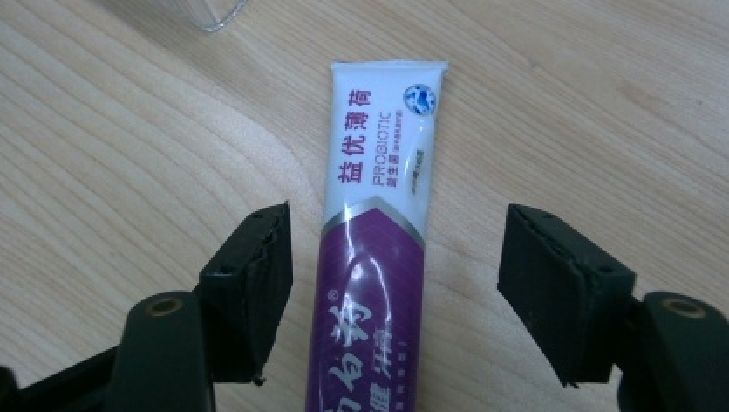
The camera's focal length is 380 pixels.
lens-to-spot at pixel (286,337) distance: 5.3 inches
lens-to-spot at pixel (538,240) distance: 3.2 inches
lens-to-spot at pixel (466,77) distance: 6.1 inches
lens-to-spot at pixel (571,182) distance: 5.7 inches
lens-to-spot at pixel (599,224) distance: 5.5 inches
